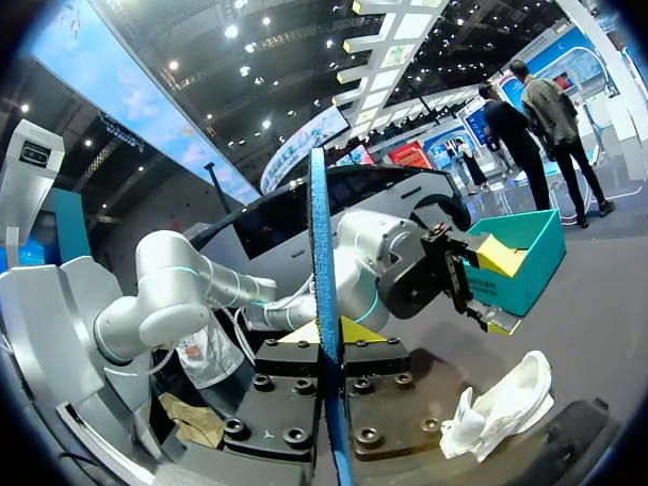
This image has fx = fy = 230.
How far is the spot at pixel (387, 158) from where the picture was taken, in feet? A rough figure will do. Looks like 23 feet.
What's the z-distance of the spot at pixel (341, 58) from the camera, in feet? A rough figure will do. 16 feet, roughly.
Can you measure the spot at pixel (444, 340) to the spot at pixel (484, 165), in feet? A rough figure will do. 22 feet
Please estimate how far the spot at pixel (341, 58) lies from the spot at pixel (387, 158). In feet, please. A rough figure will do. Around 12 feet.
Is it more than 3 feet from the camera to the spot at pixel (435, 350)? no
Is the spot at pixel (484, 165) or the spot at pixel (444, 340) the nearer one? The spot at pixel (444, 340) is nearer.
